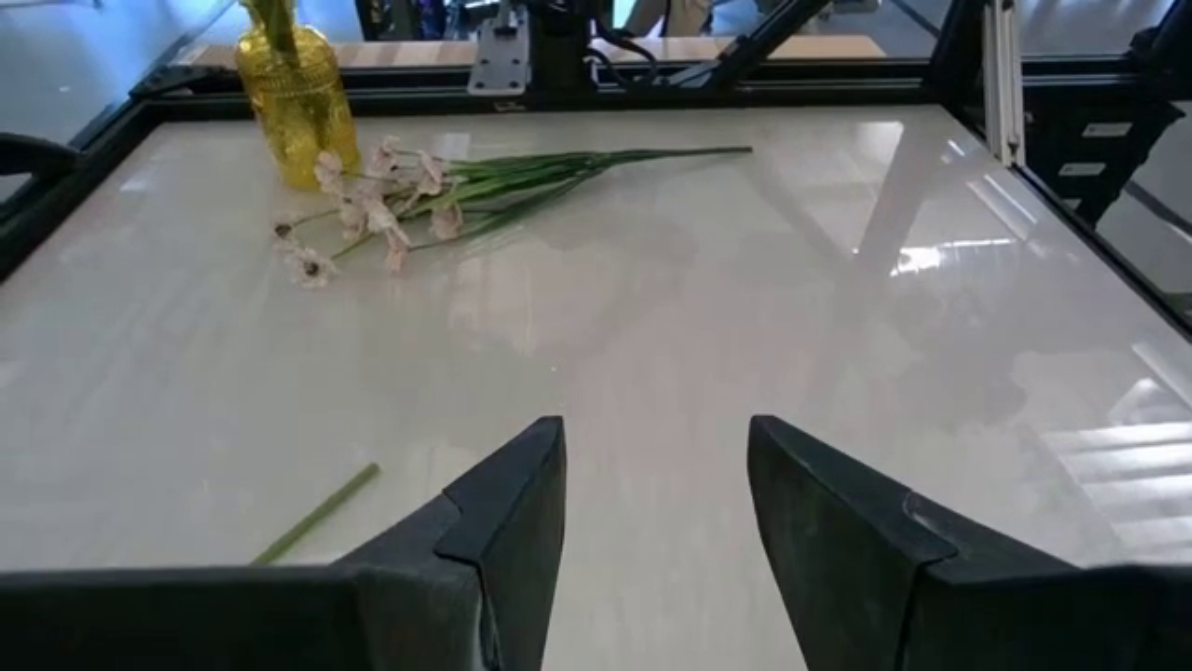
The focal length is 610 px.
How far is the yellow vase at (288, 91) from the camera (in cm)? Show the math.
Physical size ≈ 6.3 cm
Edge pixels: (251, 103), (338, 75)
Size in the image = √((338 − 251)² + (103 − 75)²) = 91 px
Distance from the camera = focal length × physical size ÷ size in the image = 610 × 6.3 ÷ 91 = 42.2 cm
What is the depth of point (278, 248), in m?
0.40
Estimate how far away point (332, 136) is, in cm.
44.1
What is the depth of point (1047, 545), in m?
0.26
